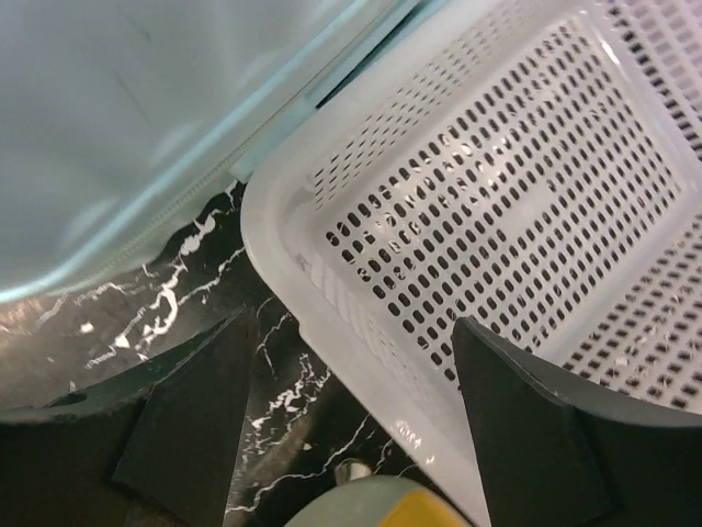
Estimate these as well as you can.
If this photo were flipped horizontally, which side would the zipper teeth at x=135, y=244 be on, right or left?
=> right
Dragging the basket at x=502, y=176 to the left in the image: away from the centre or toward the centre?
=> toward the centre
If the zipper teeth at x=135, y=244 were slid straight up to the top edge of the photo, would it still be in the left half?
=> yes
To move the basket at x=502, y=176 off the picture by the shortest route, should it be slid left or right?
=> right
